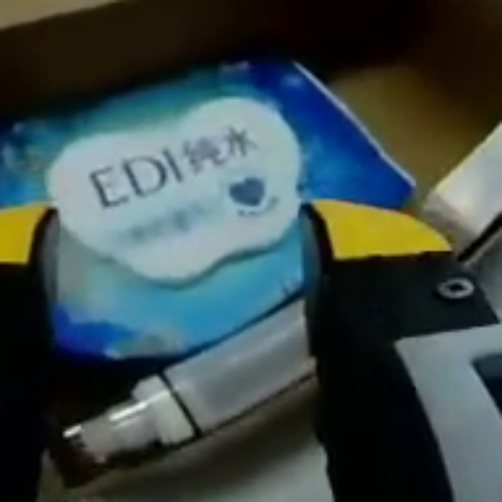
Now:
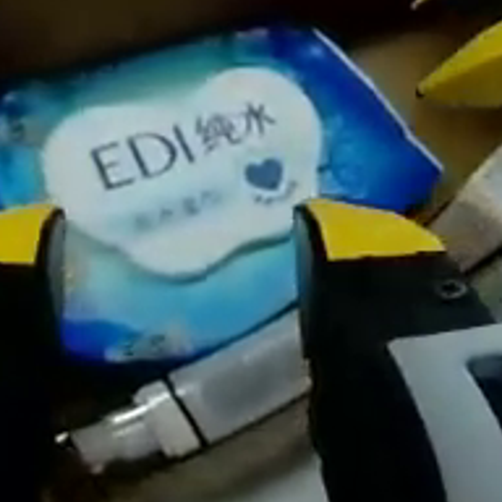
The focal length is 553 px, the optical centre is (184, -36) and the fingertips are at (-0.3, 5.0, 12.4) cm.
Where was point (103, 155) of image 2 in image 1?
[101, 177]
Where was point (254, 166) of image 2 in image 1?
[238, 184]
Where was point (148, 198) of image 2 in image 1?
[141, 214]
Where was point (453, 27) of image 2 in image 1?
[425, 57]
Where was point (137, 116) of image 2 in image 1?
[131, 142]
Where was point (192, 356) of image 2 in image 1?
[184, 354]
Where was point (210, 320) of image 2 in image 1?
[200, 321]
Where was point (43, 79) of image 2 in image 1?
[46, 111]
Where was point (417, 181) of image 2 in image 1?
[390, 195]
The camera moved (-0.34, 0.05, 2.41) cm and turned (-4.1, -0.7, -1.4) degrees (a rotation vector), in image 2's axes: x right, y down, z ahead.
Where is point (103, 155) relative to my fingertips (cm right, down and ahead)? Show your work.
In image 1: (101, 177)
Lens distortion: too large to triangulate
Depth: about 18.6 cm
Right of the camera: about -2.9 cm
Down from the camera: about 6.8 cm
Offset = (right, down, depth) - fingertips = (-2.9, 6.8, 18.6) - (-0.3, 5.0, 12.4) = (-2.6, 1.8, 6.2) cm
Is that point where the fingertips would close? no
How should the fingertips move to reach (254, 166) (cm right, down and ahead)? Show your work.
In image 1: (238, 184)
Lens distortion: too large to triangulate
Depth: about 19.4 cm
Right of the camera: about 2.6 cm
Down from the camera: about 7.5 cm
Offset = (right, down, depth) - fingertips = (2.6, 7.5, 19.4) - (-0.3, 5.0, 12.4) = (2.9, 2.5, 7.0) cm
Is that point where the fingertips would close? no
